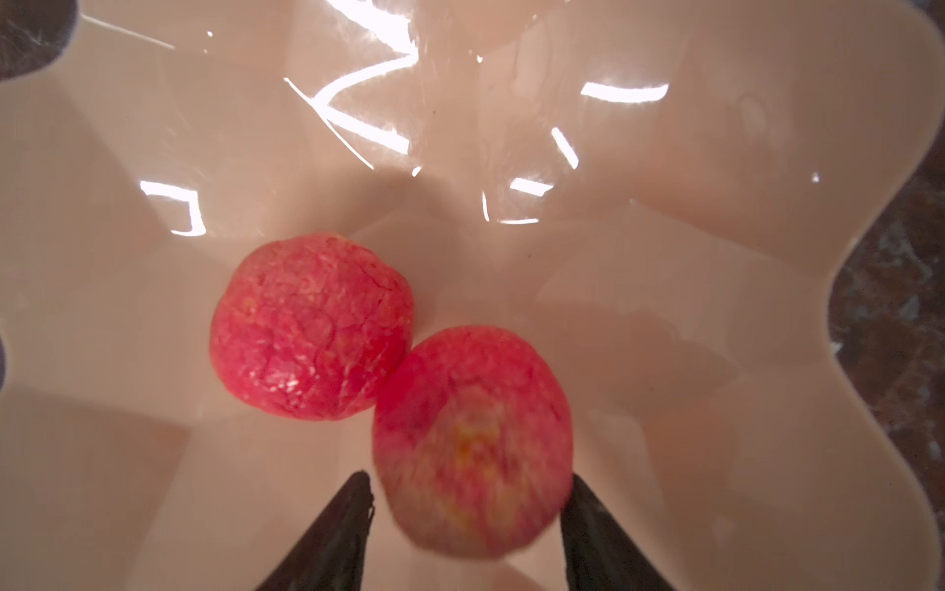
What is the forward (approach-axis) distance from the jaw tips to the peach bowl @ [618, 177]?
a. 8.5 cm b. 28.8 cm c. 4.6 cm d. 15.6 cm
c
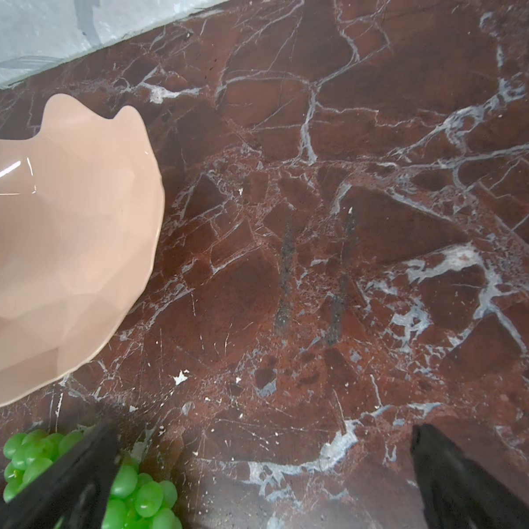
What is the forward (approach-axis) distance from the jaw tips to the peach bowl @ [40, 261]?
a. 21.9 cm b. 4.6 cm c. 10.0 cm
a
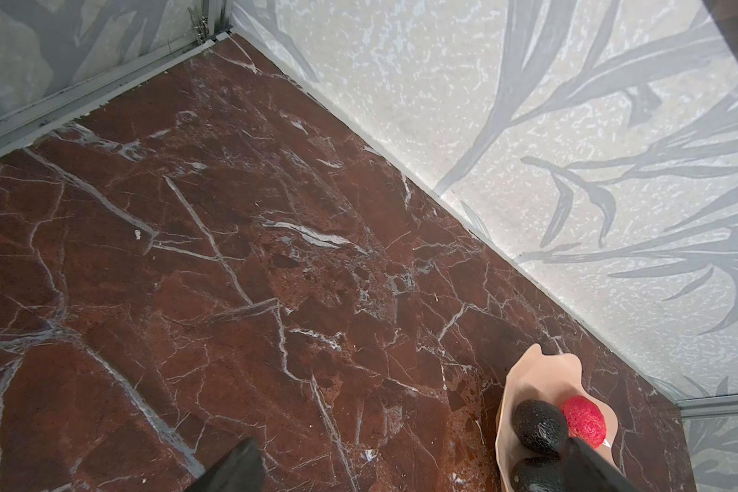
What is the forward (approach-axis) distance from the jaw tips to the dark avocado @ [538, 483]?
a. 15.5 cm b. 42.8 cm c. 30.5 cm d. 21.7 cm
a
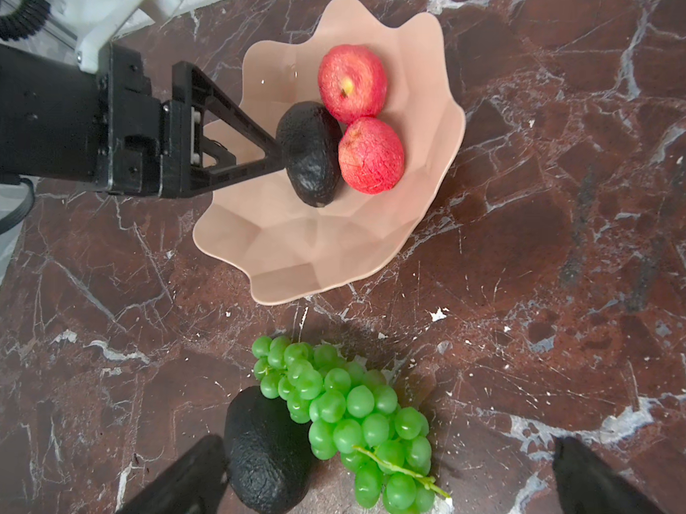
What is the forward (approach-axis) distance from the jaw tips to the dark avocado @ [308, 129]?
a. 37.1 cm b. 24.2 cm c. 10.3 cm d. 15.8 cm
b
